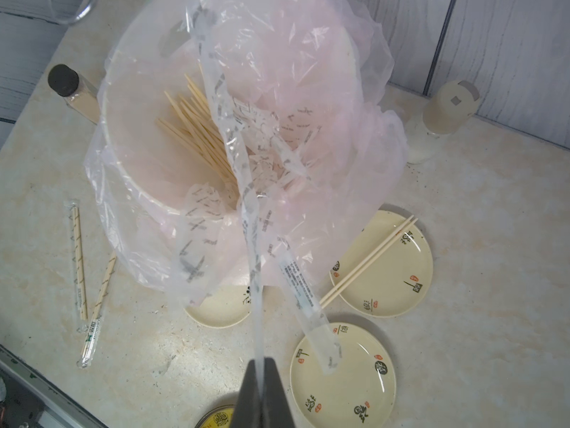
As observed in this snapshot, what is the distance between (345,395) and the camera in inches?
14.04

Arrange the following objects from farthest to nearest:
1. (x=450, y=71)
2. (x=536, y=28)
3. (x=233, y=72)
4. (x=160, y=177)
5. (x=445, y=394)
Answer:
1. (x=450, y=71)
2. (x=445, y=394)
3. (x=536, y=28)
4. (x=233, y=72)
5. (x=160, y=177)

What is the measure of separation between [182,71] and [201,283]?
0.178 m

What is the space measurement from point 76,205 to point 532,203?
0.774 meters

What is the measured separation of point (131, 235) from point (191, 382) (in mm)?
295

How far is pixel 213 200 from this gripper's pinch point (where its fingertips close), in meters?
0.118

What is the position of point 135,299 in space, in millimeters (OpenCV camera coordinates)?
(-264, 140, 391)

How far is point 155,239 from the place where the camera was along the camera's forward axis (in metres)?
0.195

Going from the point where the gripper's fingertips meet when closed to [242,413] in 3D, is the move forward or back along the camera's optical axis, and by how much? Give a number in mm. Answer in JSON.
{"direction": "back", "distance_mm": 29}

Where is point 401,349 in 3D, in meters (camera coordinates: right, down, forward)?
(0.173, 0.191, 0.369)

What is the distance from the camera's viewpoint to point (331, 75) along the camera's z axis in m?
0.197

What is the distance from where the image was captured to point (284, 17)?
197 mm

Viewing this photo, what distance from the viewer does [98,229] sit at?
0.415 m

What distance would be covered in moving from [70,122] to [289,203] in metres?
0.553

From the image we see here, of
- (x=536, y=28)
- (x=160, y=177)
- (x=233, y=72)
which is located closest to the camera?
(x=160, y=177)

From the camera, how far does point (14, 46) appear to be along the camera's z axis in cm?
43.7

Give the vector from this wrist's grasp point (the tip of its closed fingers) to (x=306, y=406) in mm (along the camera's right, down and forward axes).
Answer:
(39, 215, 261)

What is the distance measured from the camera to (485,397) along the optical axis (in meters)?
0.357

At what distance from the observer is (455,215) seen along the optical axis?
40.4cm

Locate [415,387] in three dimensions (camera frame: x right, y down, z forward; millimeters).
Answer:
(190, 238, 359)

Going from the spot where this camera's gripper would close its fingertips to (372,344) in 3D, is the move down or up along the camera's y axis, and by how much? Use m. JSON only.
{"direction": "down", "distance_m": 0.127}

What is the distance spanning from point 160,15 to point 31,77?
1.781 feet

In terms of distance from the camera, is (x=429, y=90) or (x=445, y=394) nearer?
(x=445, y=394)

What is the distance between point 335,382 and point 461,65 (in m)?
0.474

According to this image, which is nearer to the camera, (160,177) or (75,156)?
(160,177)

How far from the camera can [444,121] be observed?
12.86 inches

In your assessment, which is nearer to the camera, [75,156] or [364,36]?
[364,36]
